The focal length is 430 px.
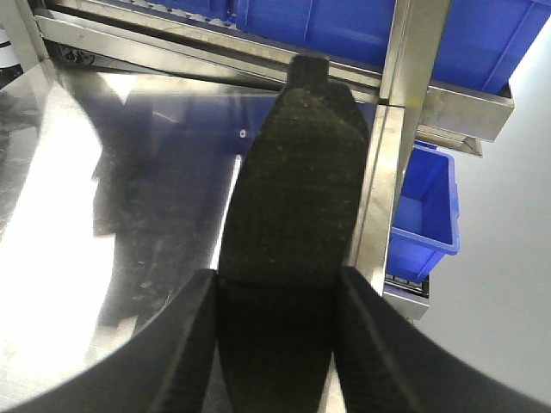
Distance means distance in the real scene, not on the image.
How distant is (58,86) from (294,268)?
669 millimetres

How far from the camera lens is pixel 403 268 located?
1050 millimetres

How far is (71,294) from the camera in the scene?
1.284 feet

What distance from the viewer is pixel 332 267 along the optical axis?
11.2cm

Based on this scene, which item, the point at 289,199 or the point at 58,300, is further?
the point at 58,300

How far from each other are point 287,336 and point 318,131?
6.1 centimetres

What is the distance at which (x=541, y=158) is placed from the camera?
174.4cm

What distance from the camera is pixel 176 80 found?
0.681 m

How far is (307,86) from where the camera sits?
107 mm

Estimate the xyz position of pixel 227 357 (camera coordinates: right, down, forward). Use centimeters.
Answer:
(-1.4, 4.9, 12.7)

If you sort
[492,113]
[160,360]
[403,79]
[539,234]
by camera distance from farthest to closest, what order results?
[539,234], [492,113], [403,79], [160,360]

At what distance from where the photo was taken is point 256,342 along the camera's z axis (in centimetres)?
12.7

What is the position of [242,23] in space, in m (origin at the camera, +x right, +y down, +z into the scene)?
(-0.051, -0.281, 0.706)

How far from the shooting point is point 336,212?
107 millimetres

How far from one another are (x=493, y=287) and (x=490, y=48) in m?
0.916

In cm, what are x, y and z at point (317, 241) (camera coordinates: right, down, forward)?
(1.2, 1.3, 11.2)

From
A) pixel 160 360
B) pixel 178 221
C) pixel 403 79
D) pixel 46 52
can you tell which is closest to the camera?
pixel 160 360

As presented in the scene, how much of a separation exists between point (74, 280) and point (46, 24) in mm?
505

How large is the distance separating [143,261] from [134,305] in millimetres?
48

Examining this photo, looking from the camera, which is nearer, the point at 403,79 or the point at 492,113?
the point at 403,79

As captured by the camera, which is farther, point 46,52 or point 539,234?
point 539,234

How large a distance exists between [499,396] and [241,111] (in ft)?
1.895

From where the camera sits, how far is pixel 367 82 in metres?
0.654
